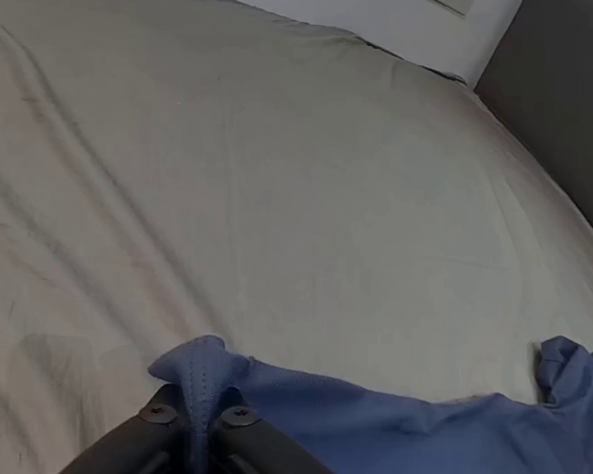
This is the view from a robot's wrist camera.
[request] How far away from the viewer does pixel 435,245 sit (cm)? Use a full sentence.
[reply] The estimated depth of pixel 435,245 from the camera is 47.2 cm.
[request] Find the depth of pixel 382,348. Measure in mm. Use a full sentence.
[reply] The depth of pixel 382,348 is 327 mm.
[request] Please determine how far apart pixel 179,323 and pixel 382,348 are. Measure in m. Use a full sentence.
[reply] The estimated distance from pixel 382,348 to pixel 179,323 is 0.172 m.
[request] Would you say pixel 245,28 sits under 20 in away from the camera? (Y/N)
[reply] N
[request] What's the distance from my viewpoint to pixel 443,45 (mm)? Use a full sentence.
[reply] Pixel 443,45 lies at roughly 1146 mm from the camera.
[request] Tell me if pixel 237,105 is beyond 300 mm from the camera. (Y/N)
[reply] Y
